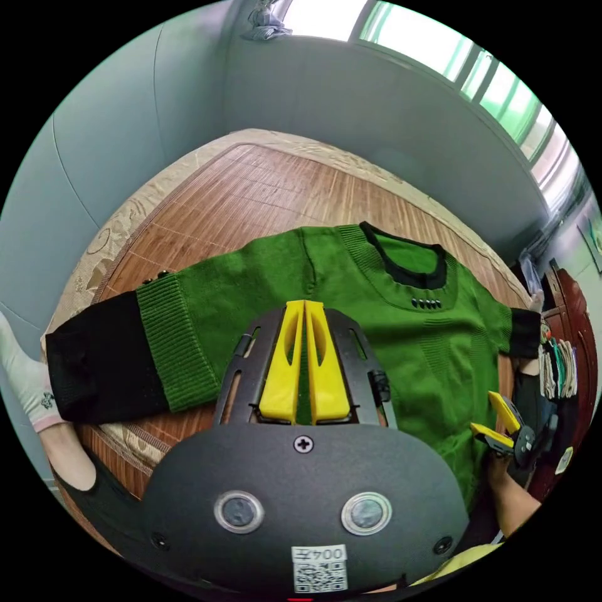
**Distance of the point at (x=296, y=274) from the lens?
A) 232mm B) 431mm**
A) 232mm

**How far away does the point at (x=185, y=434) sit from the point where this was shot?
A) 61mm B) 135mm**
B) 135mm

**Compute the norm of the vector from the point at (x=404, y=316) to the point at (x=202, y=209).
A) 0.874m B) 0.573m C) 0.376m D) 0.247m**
C) 0.376m

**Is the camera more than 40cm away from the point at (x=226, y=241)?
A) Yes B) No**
B) No

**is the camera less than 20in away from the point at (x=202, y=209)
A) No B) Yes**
B) Yes

